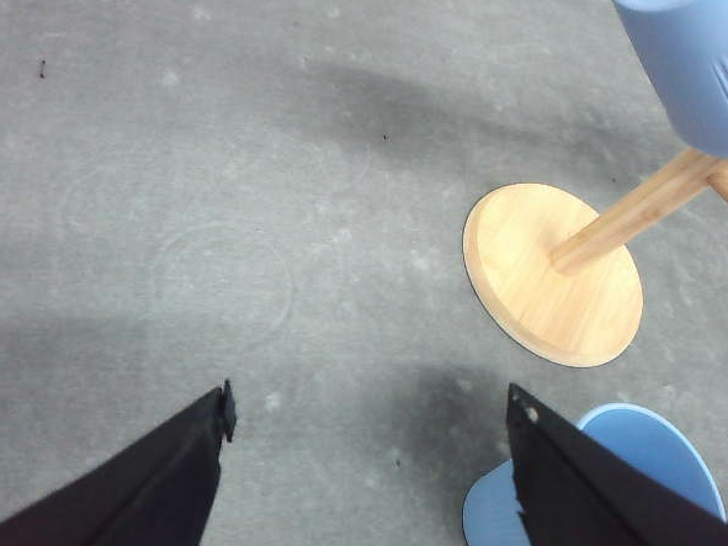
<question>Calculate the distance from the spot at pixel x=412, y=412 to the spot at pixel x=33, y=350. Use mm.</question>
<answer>208 millimetres.</answer>
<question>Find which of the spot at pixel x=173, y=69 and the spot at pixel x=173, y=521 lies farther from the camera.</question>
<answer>The spot at pixel x=173, y=69.</answer>
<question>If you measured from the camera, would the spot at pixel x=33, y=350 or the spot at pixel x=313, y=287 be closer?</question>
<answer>The spot at pixel x=33, y=350.</answer>
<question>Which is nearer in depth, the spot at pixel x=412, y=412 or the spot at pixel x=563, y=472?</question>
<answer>The spot at pixel x=563, y=472.</answer>
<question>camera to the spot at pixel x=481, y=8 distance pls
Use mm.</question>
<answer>569 millimetres.</answer>
